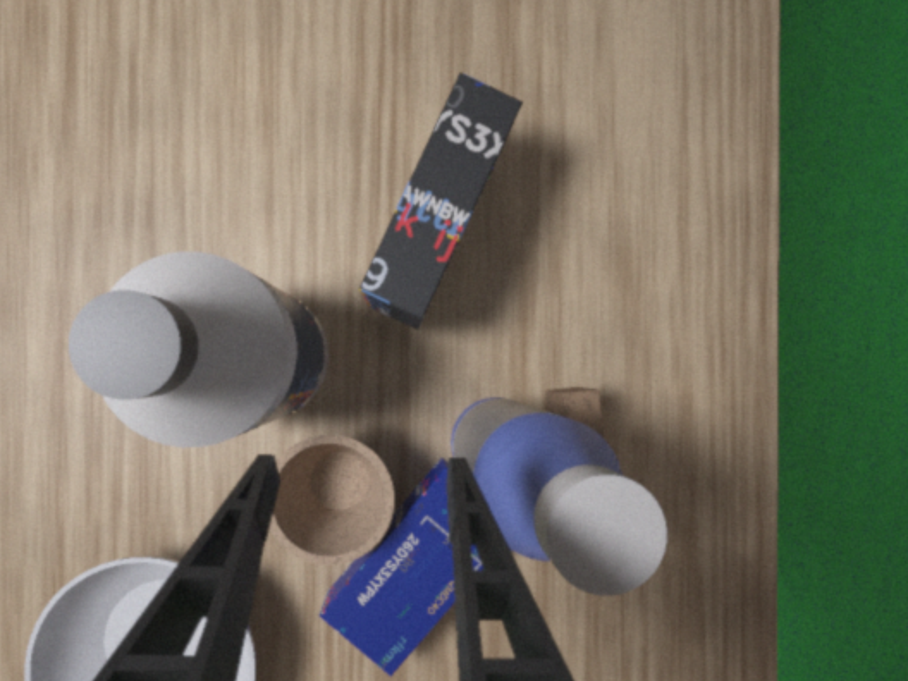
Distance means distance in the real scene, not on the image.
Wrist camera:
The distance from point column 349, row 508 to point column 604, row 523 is 6.9 inches.
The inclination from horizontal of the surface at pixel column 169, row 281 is 52 deg.
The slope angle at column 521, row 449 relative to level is 70 deg.
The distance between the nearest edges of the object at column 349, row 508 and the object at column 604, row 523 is 1.3 inches.
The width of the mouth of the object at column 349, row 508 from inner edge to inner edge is 2.1 inches.
